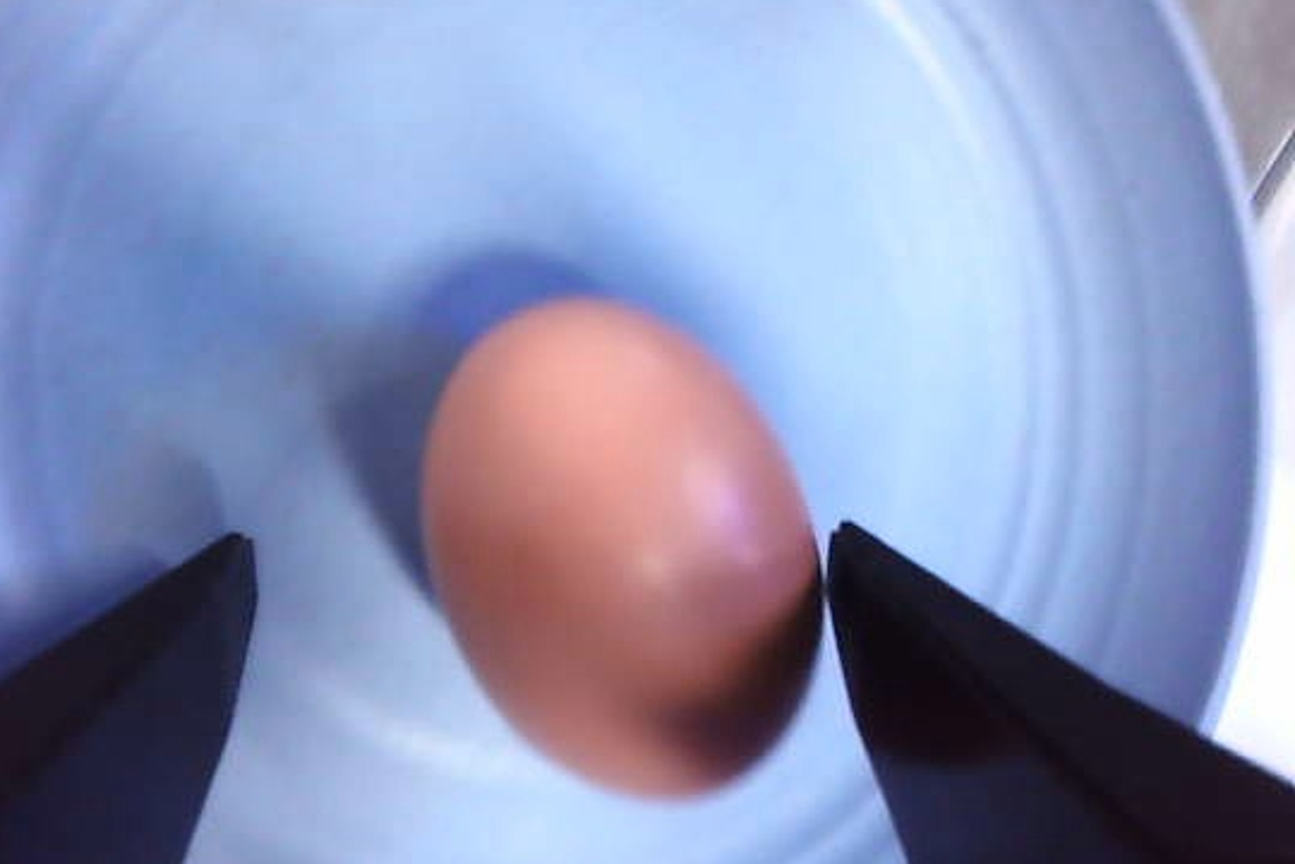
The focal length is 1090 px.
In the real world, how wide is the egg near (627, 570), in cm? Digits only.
4.4

